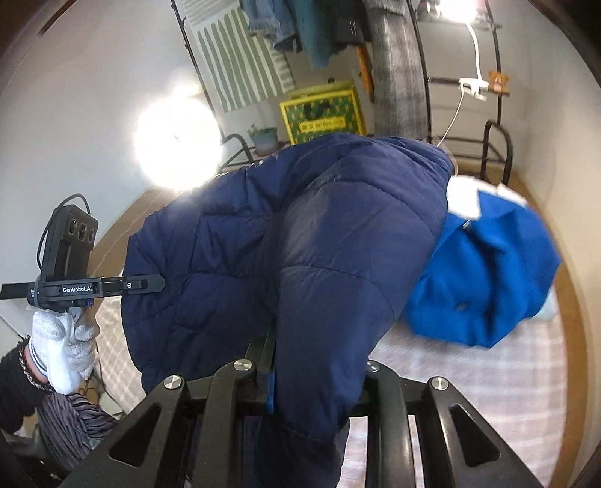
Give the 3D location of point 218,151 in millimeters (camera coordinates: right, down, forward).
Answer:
(-322, -423, 786)

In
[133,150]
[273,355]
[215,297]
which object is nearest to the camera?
[273,355]

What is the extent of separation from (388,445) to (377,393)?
0.02 metres

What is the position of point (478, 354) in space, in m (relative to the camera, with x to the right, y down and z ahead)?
(0.236, 0.124, 0.226)

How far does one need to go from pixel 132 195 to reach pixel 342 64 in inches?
116.08

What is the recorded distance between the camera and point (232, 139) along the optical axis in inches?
49.49

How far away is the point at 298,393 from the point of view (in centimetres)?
7.0

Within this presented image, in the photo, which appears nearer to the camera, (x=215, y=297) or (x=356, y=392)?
(x=356, y=392)

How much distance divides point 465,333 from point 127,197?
341.7 centimetres

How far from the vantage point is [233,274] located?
204 mm

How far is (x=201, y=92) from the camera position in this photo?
971 mm

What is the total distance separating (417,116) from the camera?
0.64 metres

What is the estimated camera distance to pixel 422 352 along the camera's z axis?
254 mm

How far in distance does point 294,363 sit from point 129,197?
336.8cm

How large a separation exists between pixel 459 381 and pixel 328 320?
266mm

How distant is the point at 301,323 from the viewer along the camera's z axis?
8.3cm

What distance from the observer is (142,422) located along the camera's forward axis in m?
0.04

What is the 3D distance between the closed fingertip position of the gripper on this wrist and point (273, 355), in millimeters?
45

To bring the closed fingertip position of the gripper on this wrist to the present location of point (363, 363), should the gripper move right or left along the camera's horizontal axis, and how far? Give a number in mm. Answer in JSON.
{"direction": "right", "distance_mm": 21}

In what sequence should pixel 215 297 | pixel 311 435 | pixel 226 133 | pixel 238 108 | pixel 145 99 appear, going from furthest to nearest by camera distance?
1. pixel 145 99
2. pixel 226 133
3. pixel 238 108
4. pixel 215 297
5. pixel 311 435

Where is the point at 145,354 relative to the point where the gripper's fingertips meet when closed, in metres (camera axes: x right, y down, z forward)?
(-0.188, 0.075, 0.088)

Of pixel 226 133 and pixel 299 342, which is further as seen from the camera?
pixel 226 133

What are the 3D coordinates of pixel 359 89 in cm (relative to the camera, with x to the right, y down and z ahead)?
(25.0, -73.9, 78.1)

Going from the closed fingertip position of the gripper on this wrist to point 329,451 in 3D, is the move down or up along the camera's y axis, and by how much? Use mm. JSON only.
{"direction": "down", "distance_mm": 32}

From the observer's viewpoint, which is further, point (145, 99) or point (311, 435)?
point (145, 99)

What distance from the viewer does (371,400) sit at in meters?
0.07

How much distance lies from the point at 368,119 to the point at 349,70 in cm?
27.2
